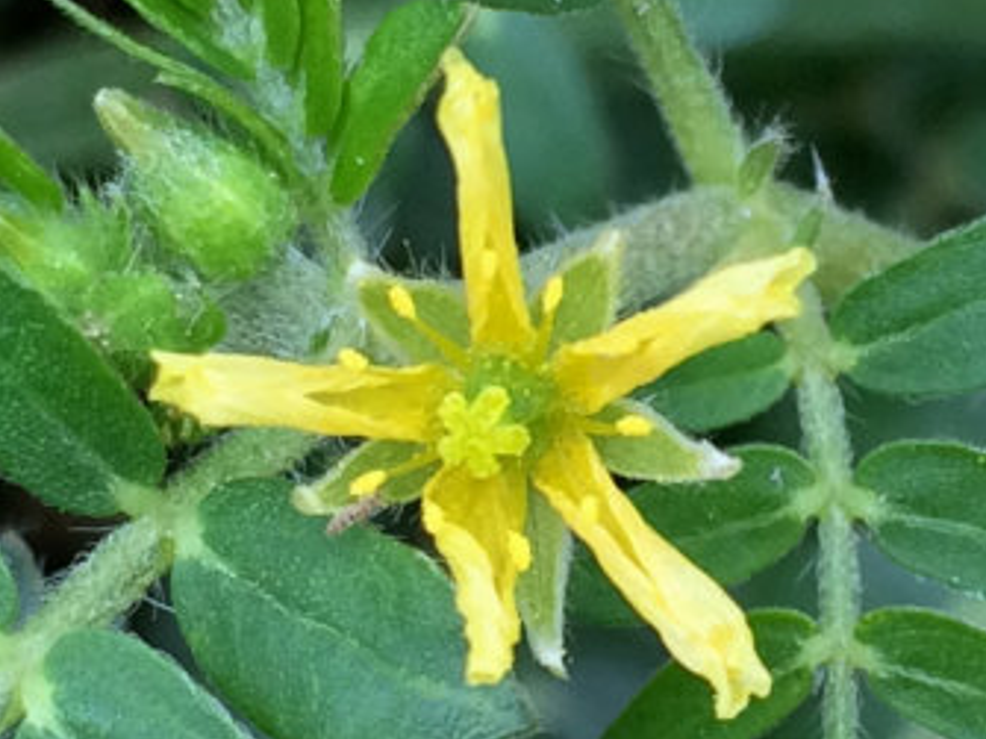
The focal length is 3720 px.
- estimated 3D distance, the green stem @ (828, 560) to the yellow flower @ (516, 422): 0.9 cm.
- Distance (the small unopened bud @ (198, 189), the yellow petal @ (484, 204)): 0.7 cm.
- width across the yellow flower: 1.0 cm.
